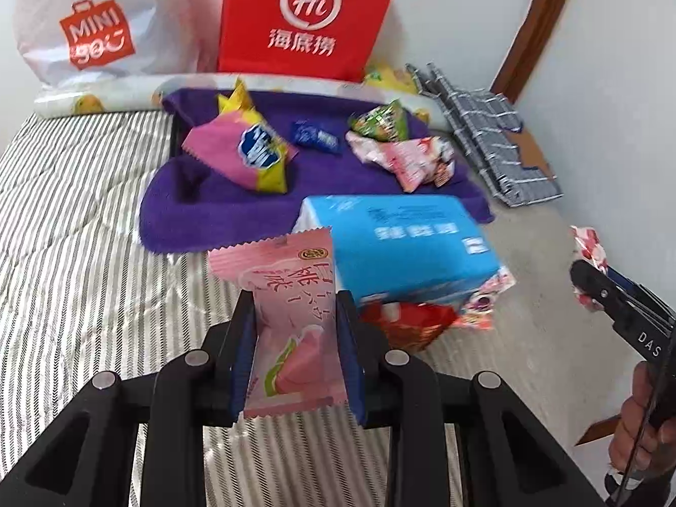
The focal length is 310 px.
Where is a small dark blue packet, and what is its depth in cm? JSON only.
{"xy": [306, 134], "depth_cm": 34.8}
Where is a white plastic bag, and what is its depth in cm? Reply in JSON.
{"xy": [101, 8], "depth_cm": 24.7}
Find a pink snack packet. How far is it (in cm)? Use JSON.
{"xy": [287, 271], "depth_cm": 11.8}
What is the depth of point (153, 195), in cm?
21.8
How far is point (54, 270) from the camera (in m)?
0.191
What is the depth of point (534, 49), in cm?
50.2
